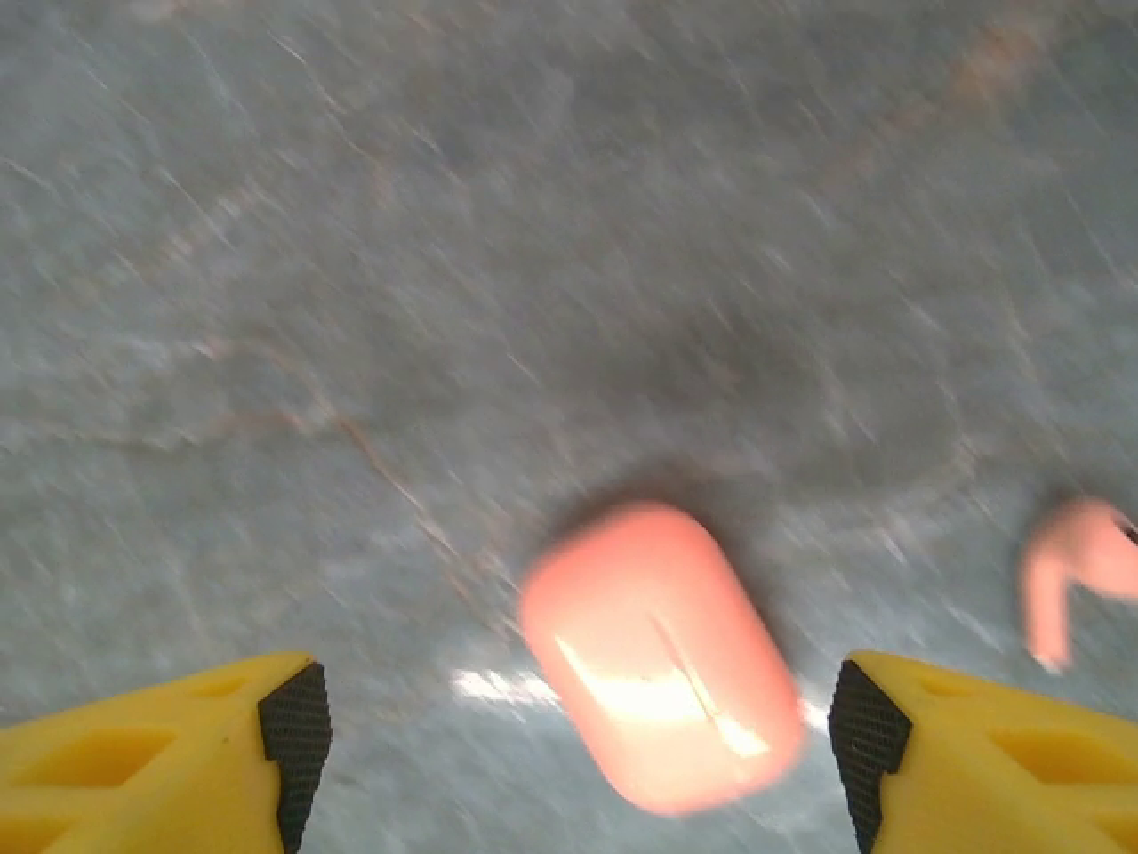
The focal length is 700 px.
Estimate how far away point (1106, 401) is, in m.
0.130
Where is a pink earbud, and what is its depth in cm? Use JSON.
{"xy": [1071, 573], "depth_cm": 12.7}
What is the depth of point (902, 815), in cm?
7.4
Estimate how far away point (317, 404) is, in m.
0.165
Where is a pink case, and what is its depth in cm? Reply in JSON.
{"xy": [658, 660], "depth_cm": 13.4}
